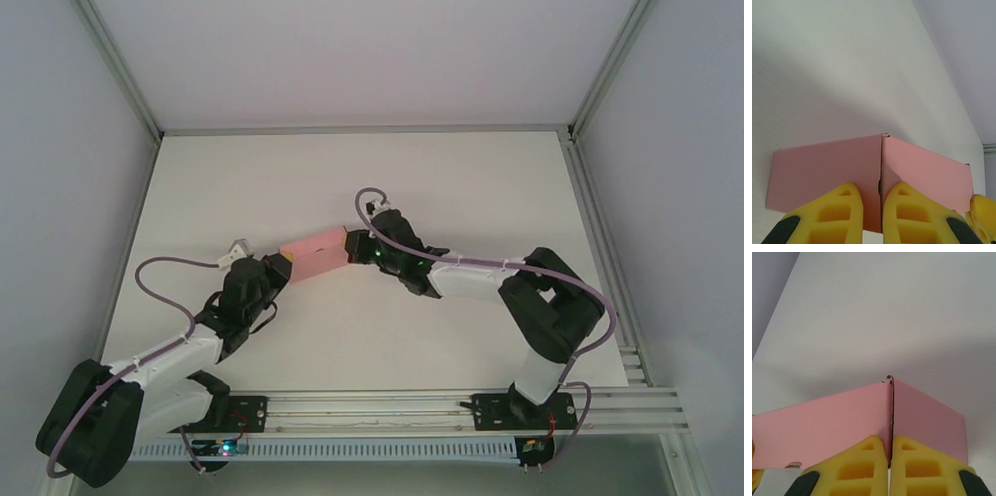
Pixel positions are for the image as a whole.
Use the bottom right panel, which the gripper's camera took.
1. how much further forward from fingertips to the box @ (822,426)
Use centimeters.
Approximately 2.5 centimeters
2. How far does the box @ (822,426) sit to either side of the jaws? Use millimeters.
Left by 38 millimeters
